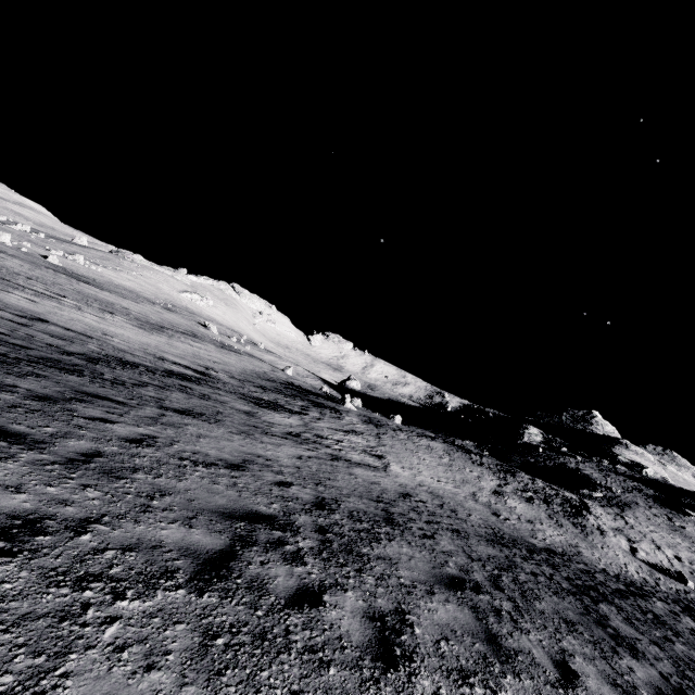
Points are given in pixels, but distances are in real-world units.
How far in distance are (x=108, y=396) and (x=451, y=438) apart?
134 ft

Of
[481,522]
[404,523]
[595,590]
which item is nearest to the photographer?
[404,523]

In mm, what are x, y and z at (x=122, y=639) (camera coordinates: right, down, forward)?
(-1750, 2265, 2699)

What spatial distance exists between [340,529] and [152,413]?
238 inches

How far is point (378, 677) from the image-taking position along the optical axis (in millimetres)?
3422

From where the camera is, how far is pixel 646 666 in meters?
6.46

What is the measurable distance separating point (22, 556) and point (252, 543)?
2613 mm

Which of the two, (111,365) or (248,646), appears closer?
(248,646)

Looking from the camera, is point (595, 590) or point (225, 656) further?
point (595, 590)

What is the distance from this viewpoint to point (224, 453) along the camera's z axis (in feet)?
28.5

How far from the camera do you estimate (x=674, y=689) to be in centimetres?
598

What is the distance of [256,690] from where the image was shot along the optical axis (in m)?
2.74

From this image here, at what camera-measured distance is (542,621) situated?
257 inches

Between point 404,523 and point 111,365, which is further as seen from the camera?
point 111,365

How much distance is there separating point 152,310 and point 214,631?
55376 mm

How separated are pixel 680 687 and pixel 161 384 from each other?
15.8 meters

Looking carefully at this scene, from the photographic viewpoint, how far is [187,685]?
2.55 meters

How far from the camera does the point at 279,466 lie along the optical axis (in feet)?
31.9

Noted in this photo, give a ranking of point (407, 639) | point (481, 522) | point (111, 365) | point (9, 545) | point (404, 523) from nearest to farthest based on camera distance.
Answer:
point (9, 545), point (407, 639), point (404, 523), point (111, 365), point (481, 522)

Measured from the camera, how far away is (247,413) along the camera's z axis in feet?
51.8

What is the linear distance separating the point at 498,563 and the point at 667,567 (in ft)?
58.1

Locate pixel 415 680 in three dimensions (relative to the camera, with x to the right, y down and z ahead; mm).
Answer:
(702, 3440, 3592)

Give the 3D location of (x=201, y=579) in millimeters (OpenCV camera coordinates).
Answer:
(-1583, 2512, 3766)
